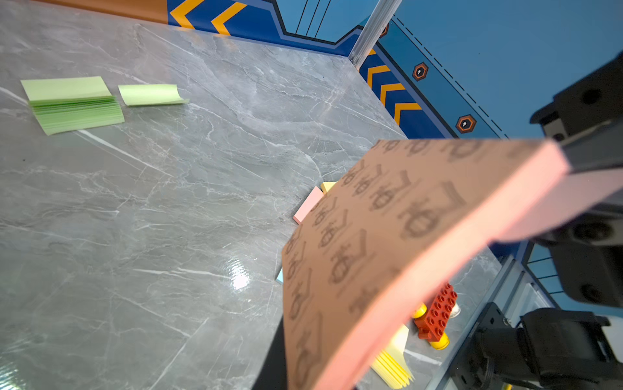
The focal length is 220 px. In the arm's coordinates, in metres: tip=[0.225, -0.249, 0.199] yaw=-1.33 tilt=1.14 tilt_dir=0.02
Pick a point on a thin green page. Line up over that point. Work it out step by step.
Thin green page: at (137, 94)
Going straight down, the gripper lands at: (304, 314)
Offset right in the picture: about -0.186 m
Offset up in the picture: about 0.281 m
Picture right, in the arm's axes = (cos(yaw), sin(yaw)) = (cos(-1.33), sin(-1.33)) = (0.238, -0.971)
Picture up, in the arm's axes = (-sin(yaw), cos(yaw)) = (0.971, 0.238)
Move = offset right * picture right + offset up * picture up = -0.186 * (0.238, -0.971) + 0.281 * (0.971, 0.238) = (0.229, 0.247) m
Target = tip + move = (0.225, -0.249) + (0.229, 0.247) = (0.454, -0.002) m
Distance to move = sqrt(0.229^2 + 0.247^2) = 0.337 m
Already lined up (within 0.02 m)? 0.337 >= 0.02, so no
